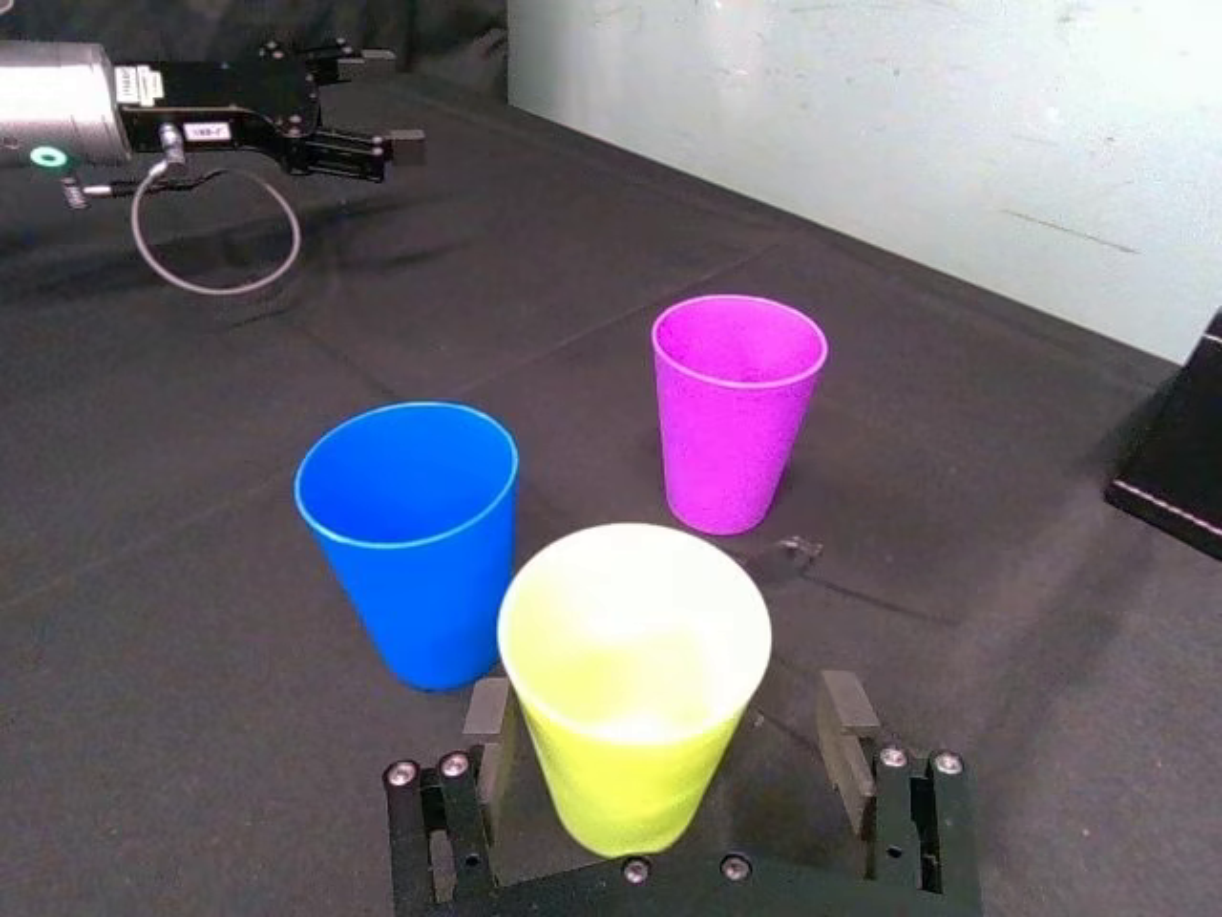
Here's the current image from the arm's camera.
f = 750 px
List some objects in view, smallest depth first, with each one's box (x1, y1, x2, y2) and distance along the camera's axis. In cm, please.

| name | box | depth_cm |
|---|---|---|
| yellow cup | [498, 523, 771, 858] | 21.3 |
| blue cup | [294, 403, 519, 690] | 26.2 |
| black box | [1106, 311, 1222, 560] | 30.7 |
| purple cup | [653, 294, 829, 535] | 32.1 |

